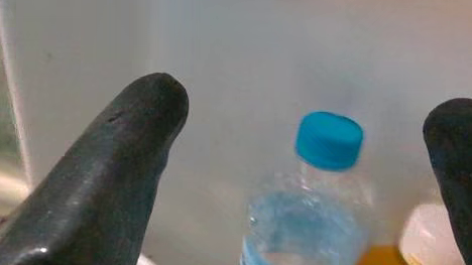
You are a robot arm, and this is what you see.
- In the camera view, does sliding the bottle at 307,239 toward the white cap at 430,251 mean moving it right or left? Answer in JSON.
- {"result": "right"}
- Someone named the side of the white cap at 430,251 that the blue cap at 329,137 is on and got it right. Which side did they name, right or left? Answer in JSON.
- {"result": "left"}
